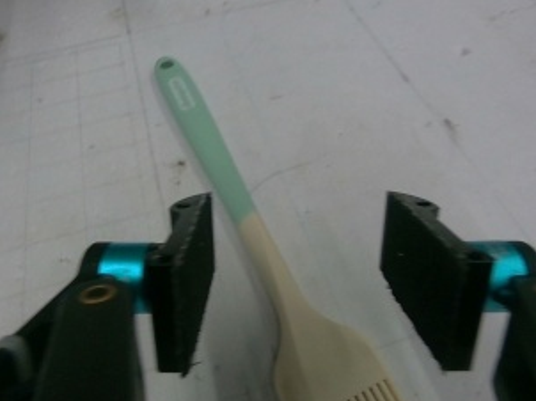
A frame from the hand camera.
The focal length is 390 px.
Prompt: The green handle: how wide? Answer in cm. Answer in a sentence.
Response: My estimate is 1.3cm.

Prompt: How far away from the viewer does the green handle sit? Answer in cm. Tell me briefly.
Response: Approximately 17.9cm.

